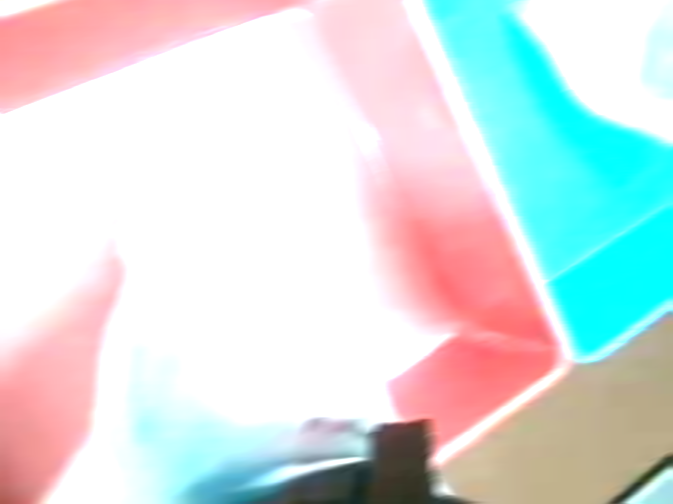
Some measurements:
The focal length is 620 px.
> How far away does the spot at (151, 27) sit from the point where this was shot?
It's 30.6 cm away.
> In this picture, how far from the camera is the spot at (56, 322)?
The depth is 33.9 cm.
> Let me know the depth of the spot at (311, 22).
37.2 cm from the camera.
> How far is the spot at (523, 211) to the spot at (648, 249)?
roughly 9.5 cm
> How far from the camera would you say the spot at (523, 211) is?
About 41.8 cm.
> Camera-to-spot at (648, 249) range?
Somewhere near 41.4 cm.
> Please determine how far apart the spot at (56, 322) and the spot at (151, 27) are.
Straight line: 16.0 cm.
